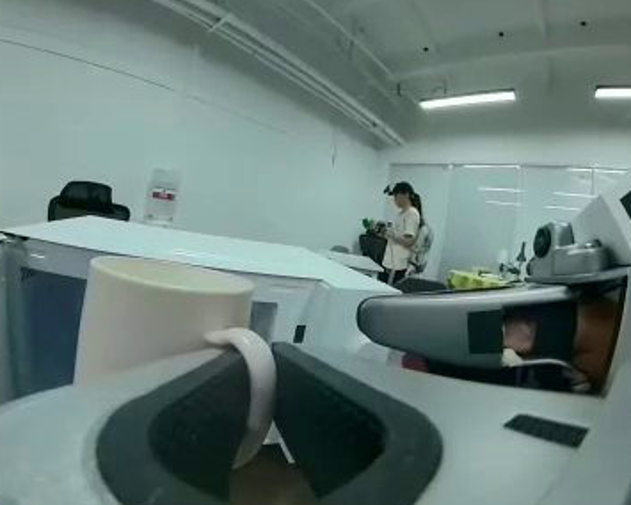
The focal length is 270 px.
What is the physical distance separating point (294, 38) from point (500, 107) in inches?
129.81

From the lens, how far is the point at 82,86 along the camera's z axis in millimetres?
1411

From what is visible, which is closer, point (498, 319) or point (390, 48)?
point (498, 319)

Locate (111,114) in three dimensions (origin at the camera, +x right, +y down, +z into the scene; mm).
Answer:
(-1697, -1149, 1656)

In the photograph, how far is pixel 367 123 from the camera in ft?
12.67

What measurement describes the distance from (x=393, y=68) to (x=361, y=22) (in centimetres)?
97.8

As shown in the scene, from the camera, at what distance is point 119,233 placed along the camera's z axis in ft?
0.99

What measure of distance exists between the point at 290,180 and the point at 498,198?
3053mm

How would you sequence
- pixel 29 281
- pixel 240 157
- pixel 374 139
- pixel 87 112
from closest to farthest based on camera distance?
pixel 29 281, pixel 87 112, pixel 240 157, pixel 374 139

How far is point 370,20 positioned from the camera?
2.72m

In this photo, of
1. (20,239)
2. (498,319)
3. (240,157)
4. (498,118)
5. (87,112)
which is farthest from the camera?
(498,118)

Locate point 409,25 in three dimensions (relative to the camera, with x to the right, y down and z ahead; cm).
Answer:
(134.0, -277.8, 270.7)

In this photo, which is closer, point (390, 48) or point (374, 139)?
point (390, 48)

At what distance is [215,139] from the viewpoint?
8.079 ft

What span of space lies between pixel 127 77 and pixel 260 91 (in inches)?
60.22

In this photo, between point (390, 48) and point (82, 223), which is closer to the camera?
point (82, 223)

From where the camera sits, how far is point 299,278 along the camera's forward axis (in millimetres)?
298

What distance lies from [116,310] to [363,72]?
13.320ft

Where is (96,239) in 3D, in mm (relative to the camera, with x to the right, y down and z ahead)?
(-245, -8, 242)

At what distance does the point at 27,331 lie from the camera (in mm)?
193

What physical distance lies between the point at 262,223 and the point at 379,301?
3.06m

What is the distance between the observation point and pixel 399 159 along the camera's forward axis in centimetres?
464.8

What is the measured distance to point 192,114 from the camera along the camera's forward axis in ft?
7.27
